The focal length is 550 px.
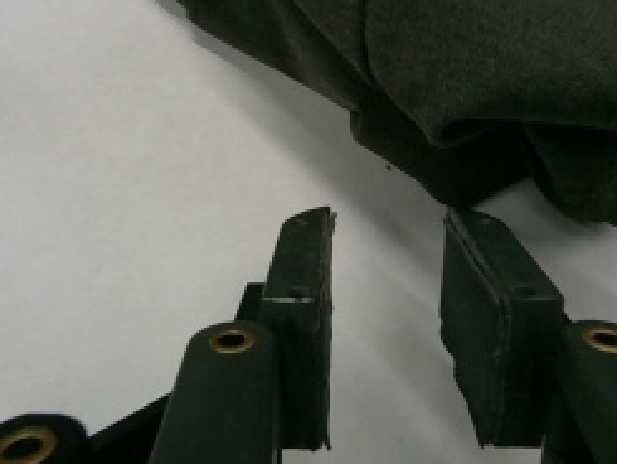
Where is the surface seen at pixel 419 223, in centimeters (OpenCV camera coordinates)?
(2.8, -0.2, 13.6)

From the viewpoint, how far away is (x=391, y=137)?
125 mm

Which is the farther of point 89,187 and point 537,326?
point 89,187

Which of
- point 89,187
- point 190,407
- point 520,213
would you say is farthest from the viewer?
point 89,187

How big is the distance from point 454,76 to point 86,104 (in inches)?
5.02

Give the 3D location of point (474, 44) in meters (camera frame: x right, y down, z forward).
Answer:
(0.028, -0.032, 0.090)

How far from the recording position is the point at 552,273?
0.419 ft

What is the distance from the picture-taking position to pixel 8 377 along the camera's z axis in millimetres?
135

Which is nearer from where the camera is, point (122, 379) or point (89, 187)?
point (122, 379)

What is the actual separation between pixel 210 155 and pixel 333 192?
39 millimetres

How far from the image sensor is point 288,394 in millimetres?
73

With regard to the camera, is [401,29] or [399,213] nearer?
[401,29]

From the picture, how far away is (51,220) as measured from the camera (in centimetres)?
15.6

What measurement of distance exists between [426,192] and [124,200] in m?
0.083

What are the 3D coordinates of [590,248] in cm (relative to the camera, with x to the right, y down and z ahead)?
(6.9, 0.4, 13.0)

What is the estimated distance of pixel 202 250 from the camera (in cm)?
14.4

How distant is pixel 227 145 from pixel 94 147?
0.041 metres

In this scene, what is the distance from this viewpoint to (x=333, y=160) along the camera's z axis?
15.4cm

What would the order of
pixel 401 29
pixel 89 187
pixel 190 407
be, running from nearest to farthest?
pixel 190 407 → pixel 401 29 → pixel 89 187

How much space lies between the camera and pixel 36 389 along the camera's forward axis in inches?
5.19

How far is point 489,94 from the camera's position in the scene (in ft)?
0.274

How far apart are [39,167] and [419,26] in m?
0.123
